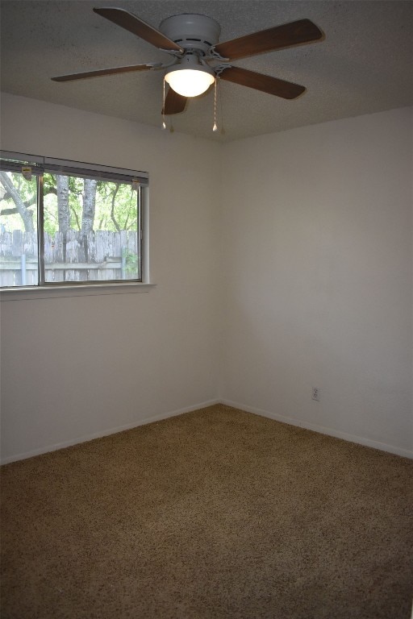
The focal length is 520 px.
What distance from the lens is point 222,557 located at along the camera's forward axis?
2.49m

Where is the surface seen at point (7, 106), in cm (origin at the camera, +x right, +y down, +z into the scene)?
(-127, -130, 333)

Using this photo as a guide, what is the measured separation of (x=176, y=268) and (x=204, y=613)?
9.33 ft

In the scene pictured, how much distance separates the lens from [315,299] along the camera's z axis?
414cm

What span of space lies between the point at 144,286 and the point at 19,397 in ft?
4.26

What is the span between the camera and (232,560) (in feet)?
8.07

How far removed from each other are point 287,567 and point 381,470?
1.32 m

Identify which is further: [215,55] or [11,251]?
[11,251]

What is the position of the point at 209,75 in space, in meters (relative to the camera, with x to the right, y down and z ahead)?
(0.01, -1.01, 2.25)

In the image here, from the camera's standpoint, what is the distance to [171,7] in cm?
218

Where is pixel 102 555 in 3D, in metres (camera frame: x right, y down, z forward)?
(-0.50, 1.17, 2.48)

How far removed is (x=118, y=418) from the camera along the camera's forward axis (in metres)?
4.13

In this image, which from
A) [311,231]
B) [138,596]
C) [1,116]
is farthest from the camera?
[311,231]

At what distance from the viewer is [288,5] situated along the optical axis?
2.16 meters

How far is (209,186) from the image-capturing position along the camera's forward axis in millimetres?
4660

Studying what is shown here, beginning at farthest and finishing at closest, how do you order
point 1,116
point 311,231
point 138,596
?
point 311,231 → point 1,116 → point 138,596

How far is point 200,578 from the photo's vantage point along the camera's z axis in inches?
91.7

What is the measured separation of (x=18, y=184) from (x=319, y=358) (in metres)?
2.57

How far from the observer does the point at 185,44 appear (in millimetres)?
2250

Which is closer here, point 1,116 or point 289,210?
point 1,116

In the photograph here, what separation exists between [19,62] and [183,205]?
1.90m

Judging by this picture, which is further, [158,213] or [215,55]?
[158,213]

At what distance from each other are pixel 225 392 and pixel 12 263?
230 centimetres
